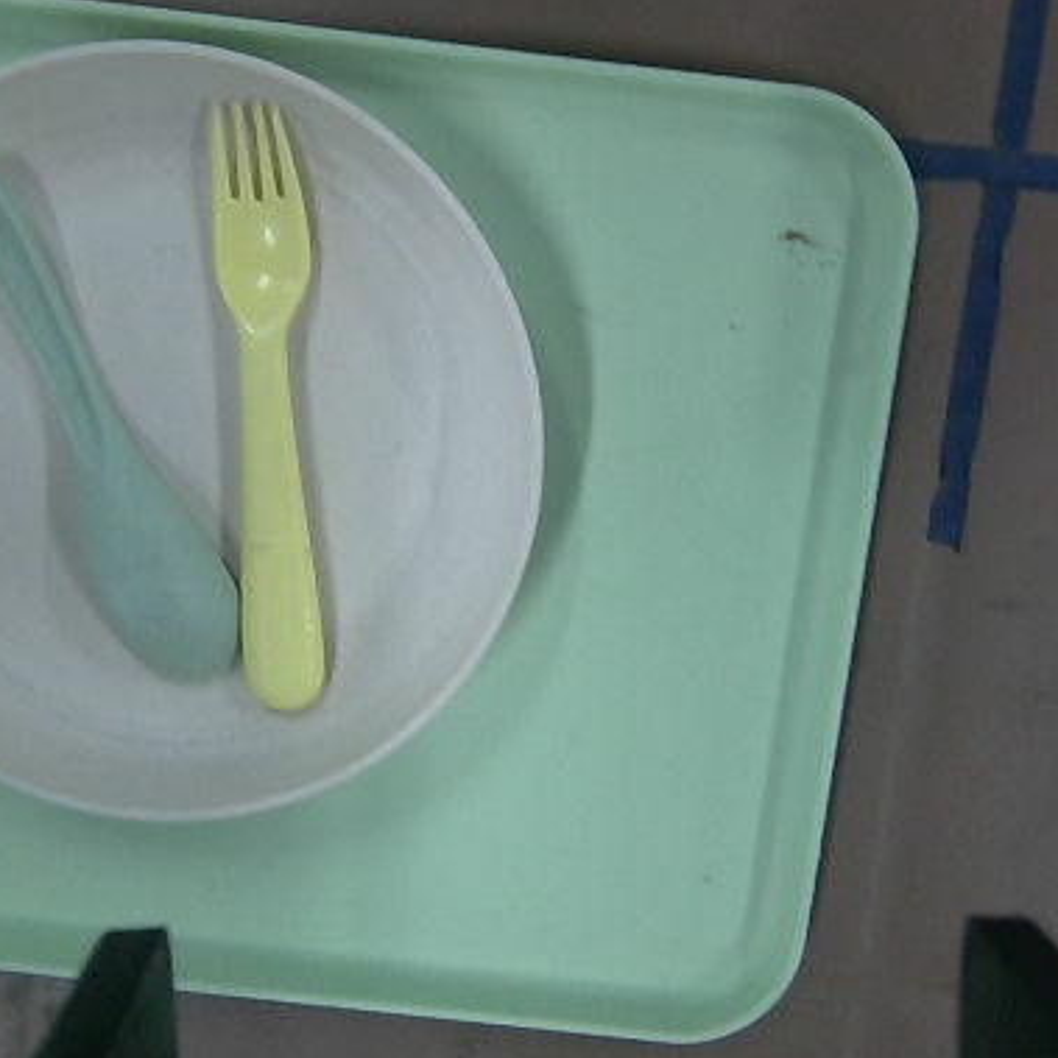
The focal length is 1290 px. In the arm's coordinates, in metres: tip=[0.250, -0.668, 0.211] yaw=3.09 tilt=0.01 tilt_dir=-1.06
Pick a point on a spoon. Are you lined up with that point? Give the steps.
Spoon: at (157, 576)
Where the gripper would land: (514, 630)
Error right in the image ≈ -0.098 m
Error up in the image ≈ 0.018 m
Image right, in the arm's axes = (cos(yaw), sin(yaw)) = (cos(3.09), sin(3.09)) = (-0.999, 0.052)
Image up, in the arm's axes = (-sin(yaw), cos(yaw)) = (-0.052, -0.999)
Move = error right * image right + error up * image up = -0.098 * (-0.999, 0.052) + 0.018 * (-0.052, -0.999) = (0.097, -0.023) m
Goal = tip + move = (0.250, -0.668) + (0.097, -0.023) = (0.347, -0.691) m
Length of the move = sqrt(0.097^2 + (-0.023)^2) = 0.100 m
Lined up (within 0.02 m)? 0.100 >= 0.02, so no
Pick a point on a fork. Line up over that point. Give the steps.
Fork: at (255, 185)
Where the gripper would land: (514, 630)
Error right in the image ≈ -0.066 m
Error up in the image ≈ 0.124 m
Image right, in the arm's axes = (cos(yaw), sin(yaw)) = (cos(3.09), sin(3.09)) = (-0.999, 0.052)
Image up, in the arm's axes = (-sin(yaw), cos(yaw)) = (-0.052, -0.999)
Move = error right * image right + error up * image up = -0.066 * (-0.999, 0.052) + 0.124 * (-0.052, -0.999) = (0.059, -0.127) m
Goal = tip + move = (0.250, -0.668) + (0.059, -0.127) = (0.309, -0.795) m
Length of the move = sqrt(0.059^2 + (-0.127)^2) = 0.140 m
Lined up before the move (within 0.02 m)? 0.140 >= 0.02, so no
